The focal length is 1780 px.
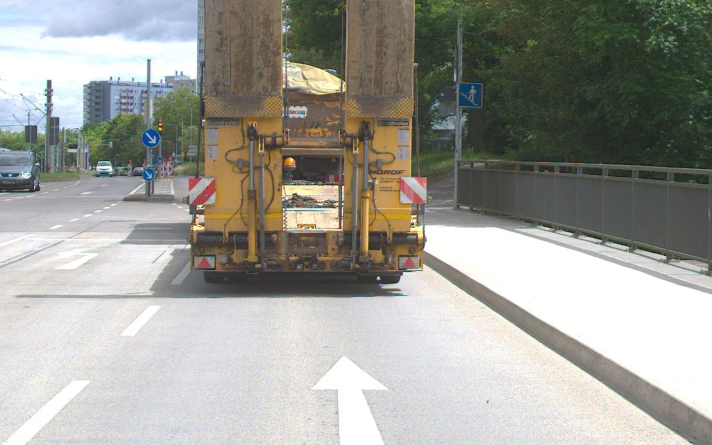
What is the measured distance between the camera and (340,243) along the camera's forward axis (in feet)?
61.9

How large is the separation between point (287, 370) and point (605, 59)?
24.9 m

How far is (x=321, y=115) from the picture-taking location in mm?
29807

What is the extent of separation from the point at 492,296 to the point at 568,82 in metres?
18.9

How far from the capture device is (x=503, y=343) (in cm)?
1475

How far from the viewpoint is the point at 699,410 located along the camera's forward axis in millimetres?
9809

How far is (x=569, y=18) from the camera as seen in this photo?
37318mm

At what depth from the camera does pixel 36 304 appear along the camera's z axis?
18.3 m

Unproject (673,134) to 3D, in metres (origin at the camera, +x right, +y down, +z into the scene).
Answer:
(6.52, -1.80, 36.61)

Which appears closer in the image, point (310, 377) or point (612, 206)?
point (310, 377)

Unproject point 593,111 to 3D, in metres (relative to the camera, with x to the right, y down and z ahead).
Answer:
(4.89, -2.28, 36.74)

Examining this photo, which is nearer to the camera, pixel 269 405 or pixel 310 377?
pixel 269 405

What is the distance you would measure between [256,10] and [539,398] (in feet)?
26.5

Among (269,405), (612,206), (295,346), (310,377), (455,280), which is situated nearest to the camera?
(269,405)

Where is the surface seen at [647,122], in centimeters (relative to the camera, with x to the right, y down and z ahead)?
(591, -201, 3603)

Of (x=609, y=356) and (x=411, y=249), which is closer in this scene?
(x=609, y=356)

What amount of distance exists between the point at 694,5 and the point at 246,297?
16.8 metres

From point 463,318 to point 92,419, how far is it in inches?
280

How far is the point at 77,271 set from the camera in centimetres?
2311

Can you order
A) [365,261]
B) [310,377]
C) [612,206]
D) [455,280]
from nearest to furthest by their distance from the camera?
1. [310,377]
2. [365,261]
3. [455,280]
4. [612,206]

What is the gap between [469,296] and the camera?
64.7 ft

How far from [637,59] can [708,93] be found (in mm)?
2281

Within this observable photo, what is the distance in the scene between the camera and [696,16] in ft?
110
